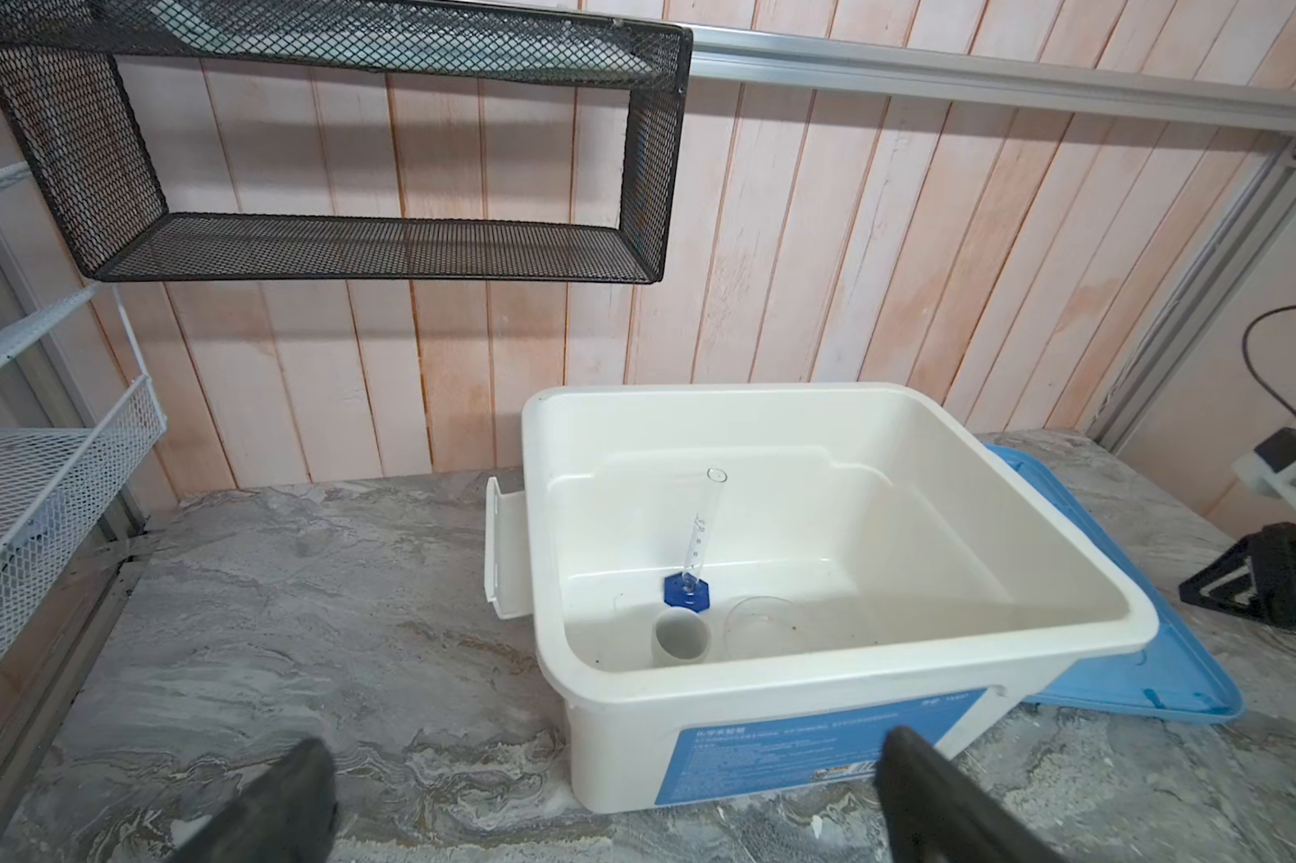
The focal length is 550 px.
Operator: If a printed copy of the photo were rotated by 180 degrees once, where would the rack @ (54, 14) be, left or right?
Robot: Right.
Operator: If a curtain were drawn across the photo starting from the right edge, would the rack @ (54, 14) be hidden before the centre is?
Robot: No.
